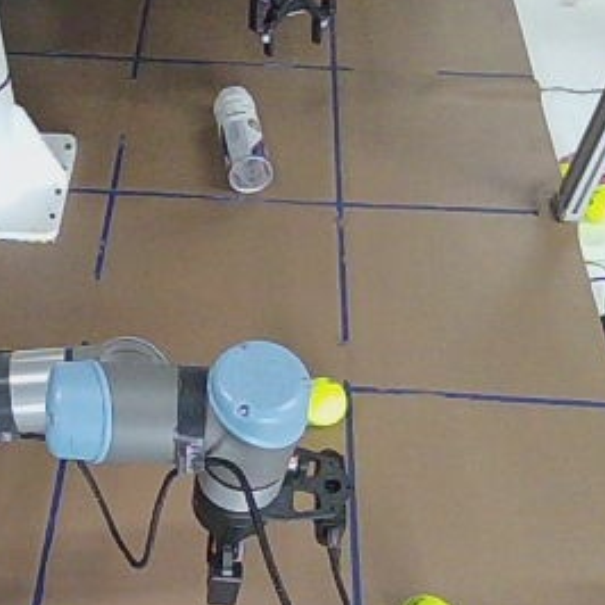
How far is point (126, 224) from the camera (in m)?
1.432
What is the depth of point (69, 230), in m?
1.427
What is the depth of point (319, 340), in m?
1.286
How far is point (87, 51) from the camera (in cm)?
171.8
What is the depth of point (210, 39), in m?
1.751
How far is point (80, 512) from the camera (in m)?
1.115
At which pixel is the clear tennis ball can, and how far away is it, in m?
(251, 167), 1.496 m
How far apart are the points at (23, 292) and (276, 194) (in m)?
0.479
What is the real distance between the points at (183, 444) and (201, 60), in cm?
131.3
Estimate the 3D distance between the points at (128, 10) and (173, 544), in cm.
126.2
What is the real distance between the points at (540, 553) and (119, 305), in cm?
70.6
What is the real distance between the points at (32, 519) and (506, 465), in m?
0.651
